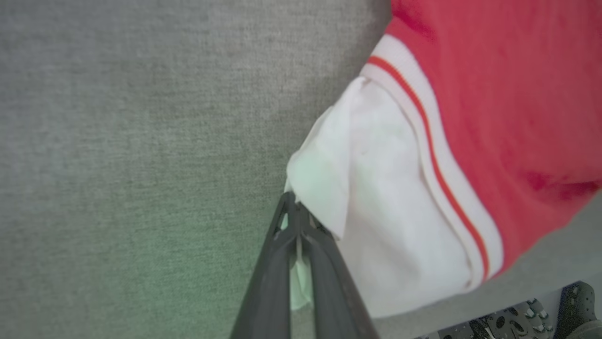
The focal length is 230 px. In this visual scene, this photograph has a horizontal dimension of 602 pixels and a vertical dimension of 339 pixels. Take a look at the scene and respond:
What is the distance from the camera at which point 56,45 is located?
0.080 metres

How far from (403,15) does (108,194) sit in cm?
14.6

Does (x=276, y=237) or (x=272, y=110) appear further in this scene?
(x=272, y=110)

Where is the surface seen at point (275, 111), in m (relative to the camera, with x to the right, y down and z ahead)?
(-0.011, -0.022, 0.098)

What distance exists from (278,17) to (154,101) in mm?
61

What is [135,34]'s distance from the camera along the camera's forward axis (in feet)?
0.278

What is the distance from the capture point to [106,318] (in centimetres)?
9.6

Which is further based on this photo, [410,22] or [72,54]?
[410,22]

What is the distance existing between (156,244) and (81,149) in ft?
0.154

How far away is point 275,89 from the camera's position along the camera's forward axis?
9.7 centimetres

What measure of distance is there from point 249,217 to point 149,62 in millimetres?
74

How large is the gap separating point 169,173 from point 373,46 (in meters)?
0.104

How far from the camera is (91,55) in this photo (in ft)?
0.270

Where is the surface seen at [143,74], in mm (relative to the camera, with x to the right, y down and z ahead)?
(-60, -34, 86)

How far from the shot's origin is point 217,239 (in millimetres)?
101

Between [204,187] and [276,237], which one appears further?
[204,187]

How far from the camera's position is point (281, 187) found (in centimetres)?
10.3

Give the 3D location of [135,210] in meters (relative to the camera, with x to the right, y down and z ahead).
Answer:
(-0.067, 0.019, 0.092)

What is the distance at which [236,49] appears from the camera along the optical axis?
0.303 ft

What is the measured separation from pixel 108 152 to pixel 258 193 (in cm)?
6.0

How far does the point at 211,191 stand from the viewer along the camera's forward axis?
9.7 cm
